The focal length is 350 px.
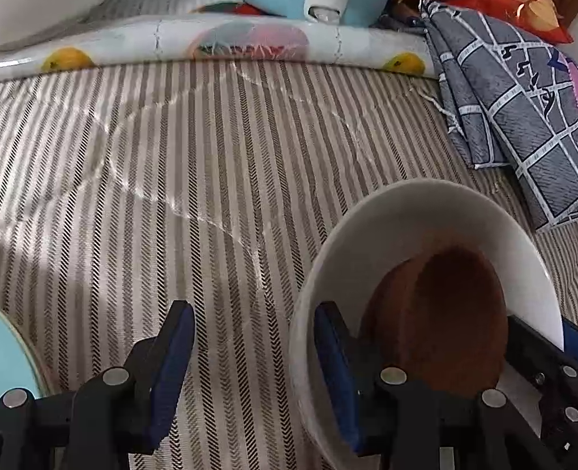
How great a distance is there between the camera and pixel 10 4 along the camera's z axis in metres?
0.123

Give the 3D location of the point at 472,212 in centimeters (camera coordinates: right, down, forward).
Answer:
(7.7, -0.9, 13.2)

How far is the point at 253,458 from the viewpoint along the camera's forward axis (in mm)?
125

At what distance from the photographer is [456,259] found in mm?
122

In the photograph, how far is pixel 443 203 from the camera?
13.0 centimetres

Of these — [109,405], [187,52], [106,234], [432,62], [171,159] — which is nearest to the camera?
[109,405]

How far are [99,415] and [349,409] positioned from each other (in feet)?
0.186

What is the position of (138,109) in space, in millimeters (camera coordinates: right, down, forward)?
(-89, -75, 185)

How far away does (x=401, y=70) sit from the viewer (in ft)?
0.802

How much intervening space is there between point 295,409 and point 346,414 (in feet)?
0.235

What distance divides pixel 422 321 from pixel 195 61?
0.209 metres

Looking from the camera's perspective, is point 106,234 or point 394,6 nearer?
point 106,234

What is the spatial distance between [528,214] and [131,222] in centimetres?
27.4

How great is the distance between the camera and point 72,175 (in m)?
0.157

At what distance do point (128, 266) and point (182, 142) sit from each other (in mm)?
76

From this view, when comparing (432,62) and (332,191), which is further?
(432,62)

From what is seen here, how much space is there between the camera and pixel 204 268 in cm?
15.5

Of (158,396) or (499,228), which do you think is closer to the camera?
(158,396)

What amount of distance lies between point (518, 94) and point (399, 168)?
0.105 meters

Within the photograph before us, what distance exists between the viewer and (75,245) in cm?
14.3

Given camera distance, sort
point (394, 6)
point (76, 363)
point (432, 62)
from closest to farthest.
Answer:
point (76, 363)
point (432, 62)
point (394, 6)

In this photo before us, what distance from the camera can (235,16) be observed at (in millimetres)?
208

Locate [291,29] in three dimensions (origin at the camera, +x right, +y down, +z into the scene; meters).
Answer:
(0.004, -0.138, 0.206)
